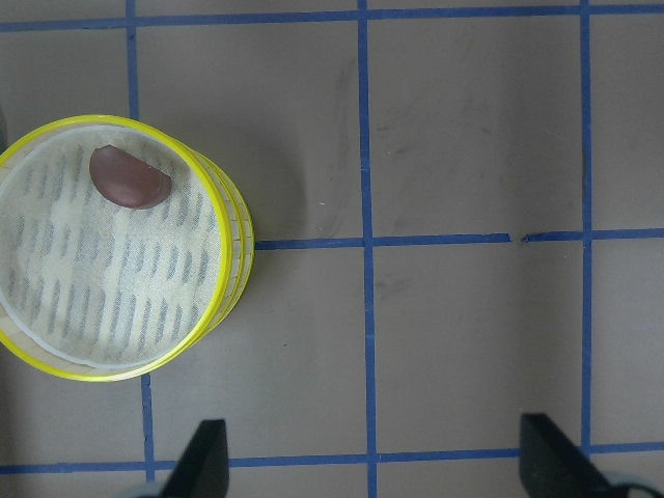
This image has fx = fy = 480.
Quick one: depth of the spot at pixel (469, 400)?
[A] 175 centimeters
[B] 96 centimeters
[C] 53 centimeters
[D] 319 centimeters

[C]

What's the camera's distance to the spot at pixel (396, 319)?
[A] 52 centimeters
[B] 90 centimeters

[A]

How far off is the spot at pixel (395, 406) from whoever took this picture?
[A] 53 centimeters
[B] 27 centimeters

[A]

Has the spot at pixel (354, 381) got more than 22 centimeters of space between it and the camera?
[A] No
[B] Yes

[B]

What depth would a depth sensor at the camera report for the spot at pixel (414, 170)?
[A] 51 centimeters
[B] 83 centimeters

[A]

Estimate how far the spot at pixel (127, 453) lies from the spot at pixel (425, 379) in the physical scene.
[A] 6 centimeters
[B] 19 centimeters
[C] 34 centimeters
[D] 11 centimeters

[C]

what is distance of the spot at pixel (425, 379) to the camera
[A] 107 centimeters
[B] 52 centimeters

[B]

